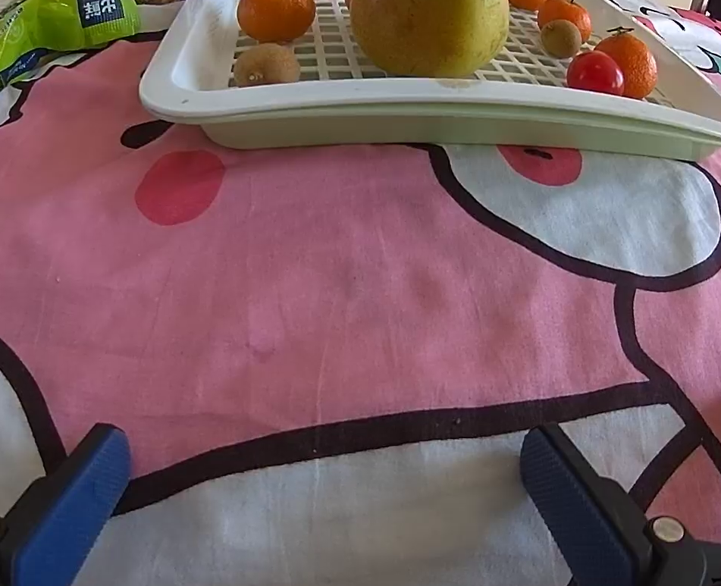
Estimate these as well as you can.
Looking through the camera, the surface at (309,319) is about 0.13 m away.
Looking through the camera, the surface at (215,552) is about 0.09 m away.
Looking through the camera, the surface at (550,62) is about 0.24 m away.
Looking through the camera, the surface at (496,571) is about 0.09 m away.
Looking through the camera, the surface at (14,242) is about 0.14 m away.
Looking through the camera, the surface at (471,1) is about 0.15 m away.
